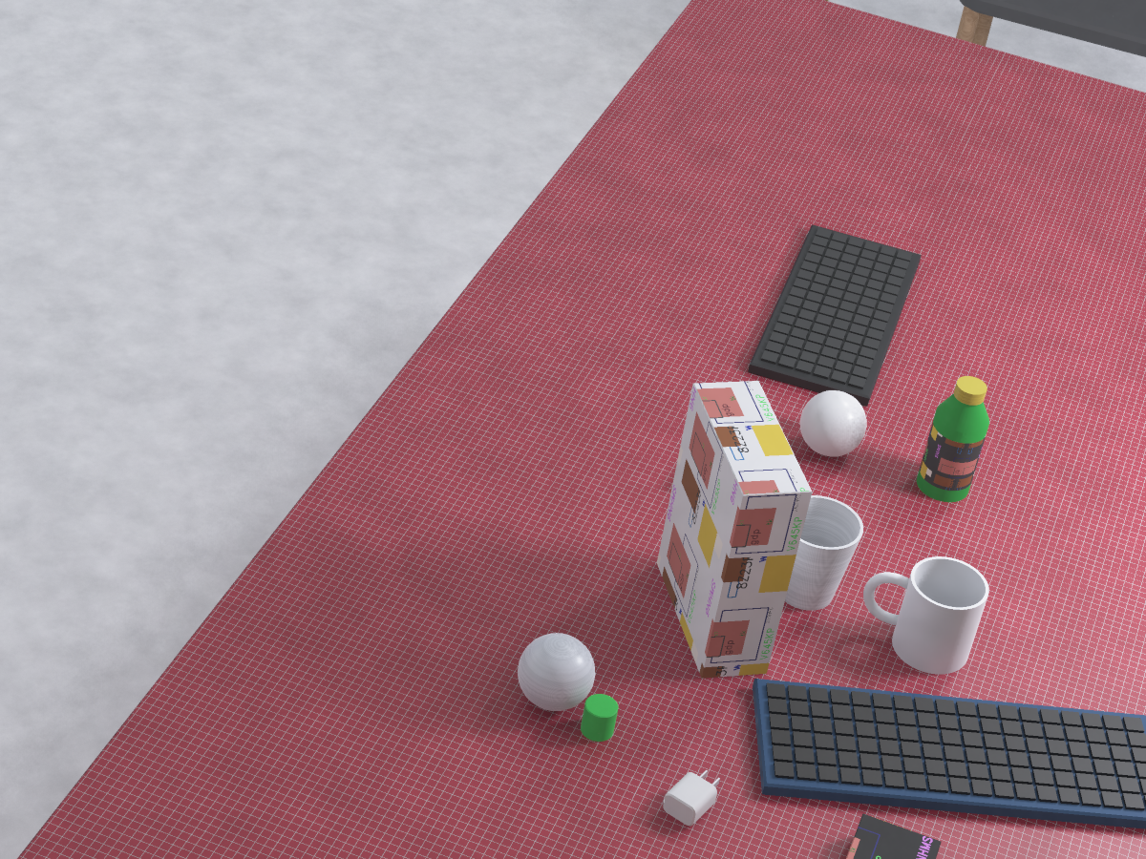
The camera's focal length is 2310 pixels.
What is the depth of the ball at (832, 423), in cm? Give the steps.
Physical size ~ 6.5 cm
Edges: (810, 446), (856, 400)
Size in the image = sqrt((856 - 810)**2 + (446 - 400)**2) = 65 px
Distance from the camera = focal length * physical size / size in the image = 2310 * 6.5 / 65 = 231.0 cm
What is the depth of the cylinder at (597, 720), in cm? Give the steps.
Physical size ~ 4.0 cm
Edges: (594, 740), (603, 694)
Size in the image = sqrt((603 - 594)**2 + (740 - 694)**2) = 47 px
Distance from the camera = focal length * physical size / size in the image = 2310 * 4.0 / 47 = 196.6 cm
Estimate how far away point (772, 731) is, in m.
1.99
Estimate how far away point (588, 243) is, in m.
2.59
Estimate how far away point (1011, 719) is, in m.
2.04
